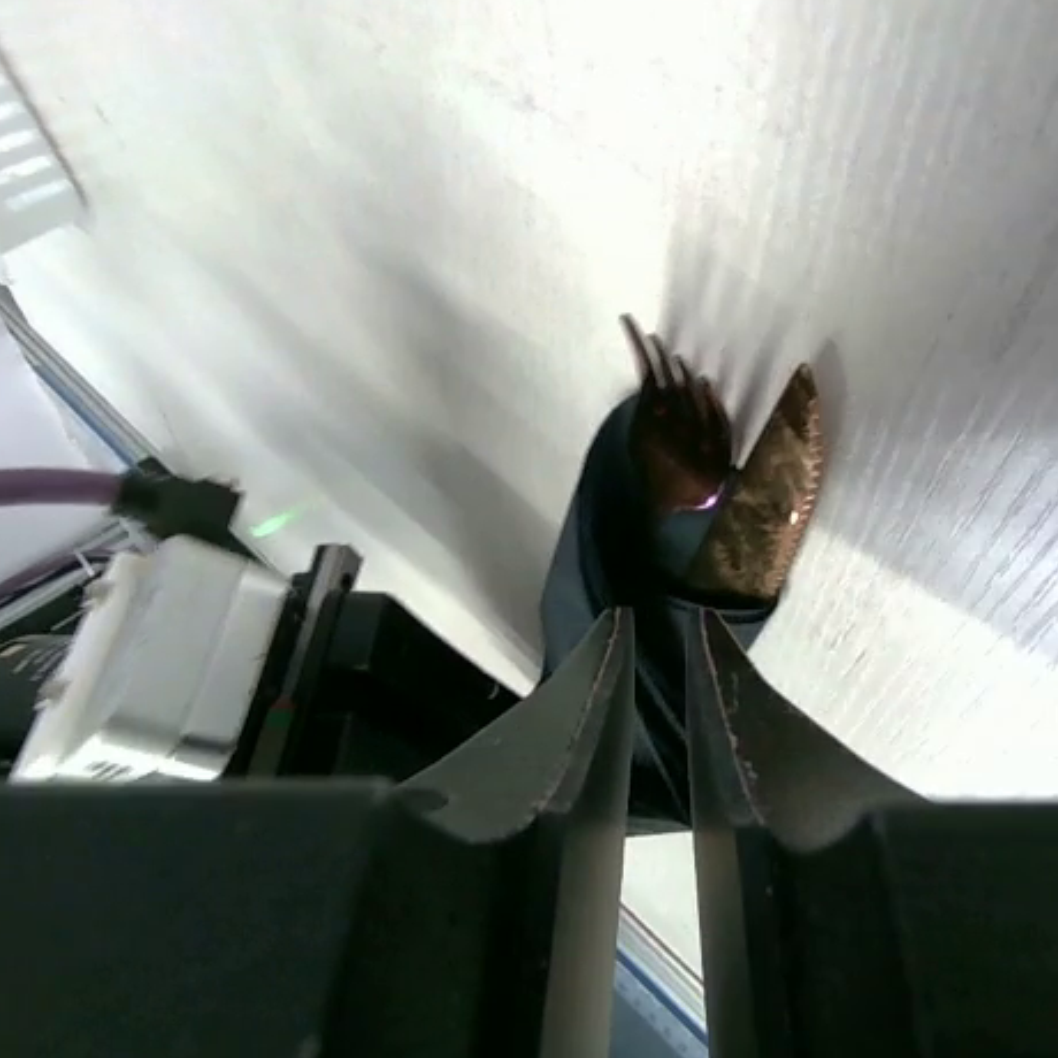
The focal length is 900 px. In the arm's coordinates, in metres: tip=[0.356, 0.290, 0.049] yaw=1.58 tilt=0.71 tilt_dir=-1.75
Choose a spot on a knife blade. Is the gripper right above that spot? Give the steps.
Knife blade: pixel (771, 488)
Going straight down, the gripper lands at: (775, 508)
Gap right in the image ~ -0.002 m
Gap up in the image ~ 0.003 m
Image right, in the arm's axes = (cos(yaw), sin(yaw)) = (cos(1.58), sin(1.58)) = (-0.009, 1.000)
Image up, in the arm's axes = (-sin(yaw), cos(yaw)) = (-1.000, -0.009)
Move = gap right * image right + gap up * image up = -0.002 * (-0.009, 1.000) + 0.003 * (-1.000, -0.009) = (-0.003, -0.002) m
Target = tip + move = (0.356, 0.290) + (-0.003, -0.002) = (0.353, 0.288) m
Distance to move = sqrt((-0.003)**2 + (-0.002)**2) = 0.004 m
Lined up (within 0.02 m)? 0.004 < 0.02, so yes
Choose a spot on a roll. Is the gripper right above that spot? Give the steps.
Roll: pixel (601, 516)
Going straight down, the gripper lands at: (775, 508)
Gap right in the image ~ -0.034 m
Gap up in the image ~ -0.014 m
Image right, in the arm's axes = (cos(yaw), sin(yaw)) = (cos(1.58), sin(1.58)) = (-0.009, 1.000)
Image up, in the arm's axes = (-sin(yaw), cos(yaw)) = (-1.000, -0.009)
Move = gap right * image right + gap up * image up = -0.034 * (-0.009, 1.000) + (-0.014) * (-1.000, -0.009) = (0.014, -0.034) m
Target = tip + move = (0.356, 0.290) + (0.014, -0.034) = (0.370, 0.256) m
Distance to move = sqrt(0.014**2 + (-0.034)**2) = 0.037 m
Lined up (within 0.02 m)? 0.037 >= 0.02, so no
